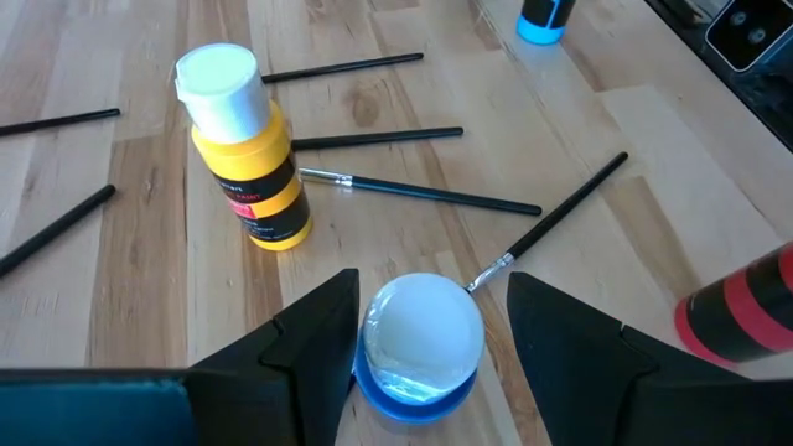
the small yellow bottle at (x=240, y=136) approach-axis distance ahead of gripper	0.042 m
the white cap at (x=221, y=92) side relative to gripper (left/right)	left
the white cap at (x=221, y=92) depth	0.122 m
gripper centering move for the small yellow bottle at (x=240, y=136)	left by 0.064 m; up by 0.037 m
the white cap at (x=221, y=92) height off gripper centerline, wrist view	up by 0.052 m
